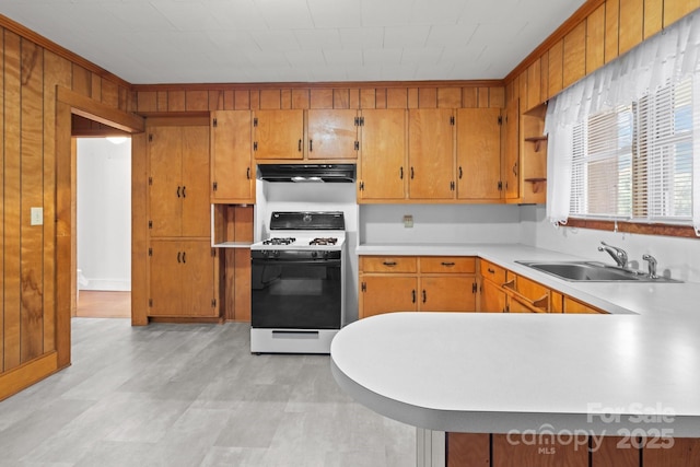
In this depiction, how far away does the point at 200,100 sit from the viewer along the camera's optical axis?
3.95 metres

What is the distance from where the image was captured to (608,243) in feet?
8.57

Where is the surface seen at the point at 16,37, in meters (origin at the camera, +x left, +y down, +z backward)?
(2.22, -1.31, -2.68)

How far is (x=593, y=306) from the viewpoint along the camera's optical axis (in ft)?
5.65

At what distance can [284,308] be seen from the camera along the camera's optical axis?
345cm

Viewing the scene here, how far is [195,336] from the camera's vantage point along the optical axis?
388 centimetres

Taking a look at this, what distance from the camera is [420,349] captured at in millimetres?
900

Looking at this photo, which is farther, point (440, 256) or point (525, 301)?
point (440, 256)

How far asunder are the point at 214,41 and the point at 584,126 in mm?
2723

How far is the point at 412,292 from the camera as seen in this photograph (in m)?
3.56

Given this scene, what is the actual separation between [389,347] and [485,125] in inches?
131

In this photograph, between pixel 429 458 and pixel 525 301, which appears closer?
pixel 429 458

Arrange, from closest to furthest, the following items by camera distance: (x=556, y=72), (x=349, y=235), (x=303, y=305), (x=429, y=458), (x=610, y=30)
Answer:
(x=429, y=458) < (x=610, y=30) < (x=556, y=72) < (x=303, y=305) < (x=349, y=235)

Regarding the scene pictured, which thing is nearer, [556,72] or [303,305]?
[556,72]

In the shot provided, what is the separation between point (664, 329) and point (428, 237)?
9.99 feet

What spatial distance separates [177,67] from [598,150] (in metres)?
3.34

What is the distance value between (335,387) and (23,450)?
1695mm

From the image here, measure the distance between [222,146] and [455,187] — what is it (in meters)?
2.27

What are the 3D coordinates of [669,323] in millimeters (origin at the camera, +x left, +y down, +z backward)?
(-956, 268, -1202)

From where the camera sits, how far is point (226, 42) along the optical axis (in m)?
2.89

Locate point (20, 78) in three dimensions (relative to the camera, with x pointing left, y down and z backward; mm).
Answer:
(2209, -1040, -2693)

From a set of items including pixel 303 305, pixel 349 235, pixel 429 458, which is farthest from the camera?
pixel 349 235

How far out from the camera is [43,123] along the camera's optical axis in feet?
9.45
